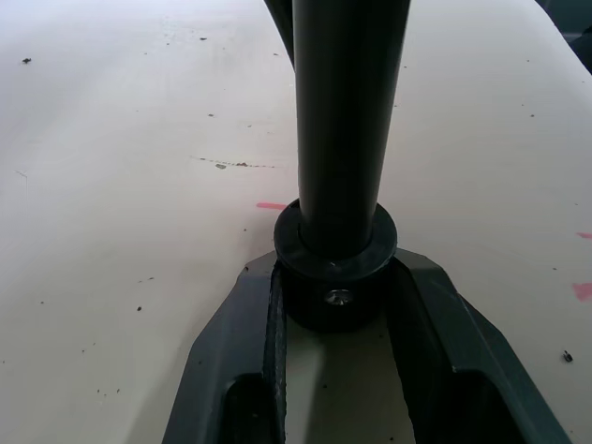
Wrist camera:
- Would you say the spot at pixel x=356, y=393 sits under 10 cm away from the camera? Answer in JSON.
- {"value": true}
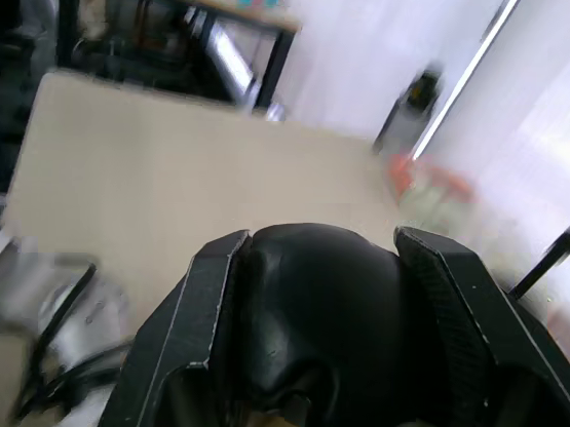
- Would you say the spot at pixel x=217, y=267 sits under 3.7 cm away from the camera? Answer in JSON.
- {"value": false}
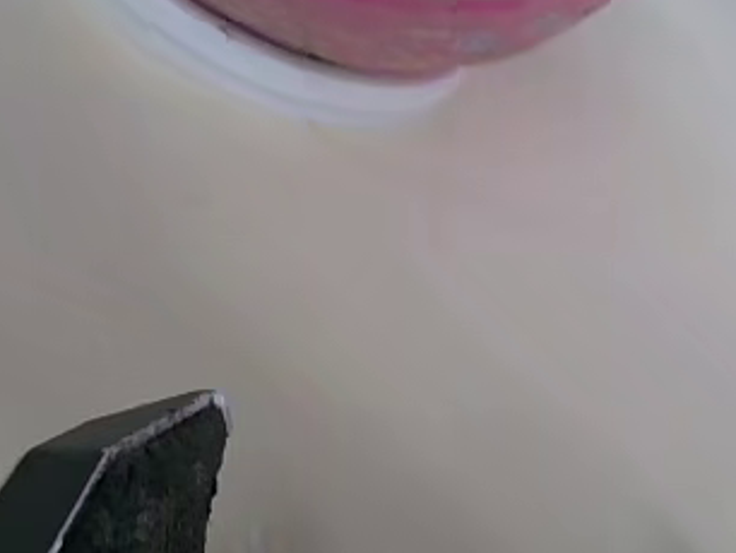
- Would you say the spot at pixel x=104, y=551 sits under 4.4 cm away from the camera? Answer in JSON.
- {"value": false}
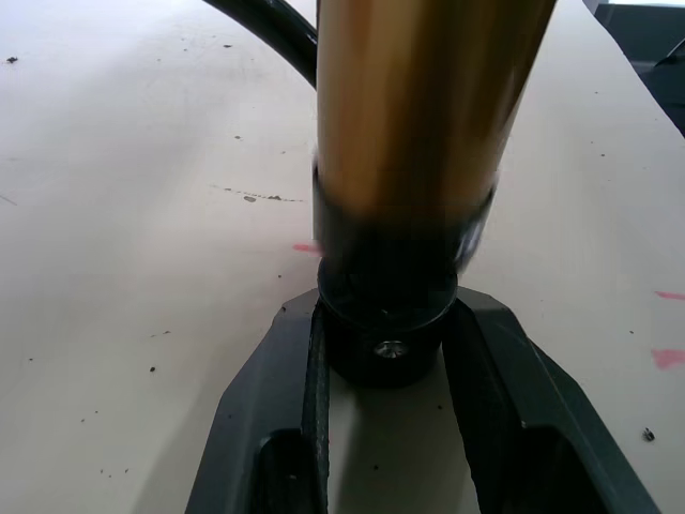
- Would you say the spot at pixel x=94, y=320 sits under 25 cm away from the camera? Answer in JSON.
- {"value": true}
